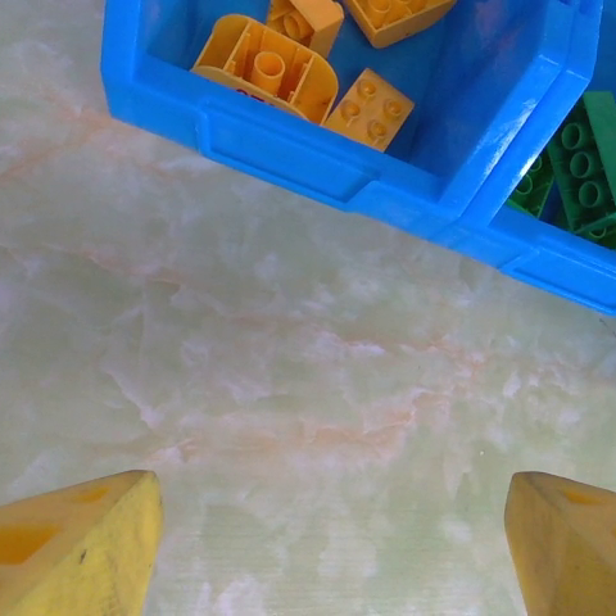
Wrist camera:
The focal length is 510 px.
Laying a cloth over one half of the frame, left or right, which half leaves the green lego near (590, 154) uncovered?
left

If this photo were turned upside down, which would then appear lower in it: the green lego near (590, 154) or the orange lego near (245, 57)?
the orange lego

Explaining to a person looking back at the camera: is the green lego near (590, 154) on their right or left relative to the orange lego near (245, 57)?
left

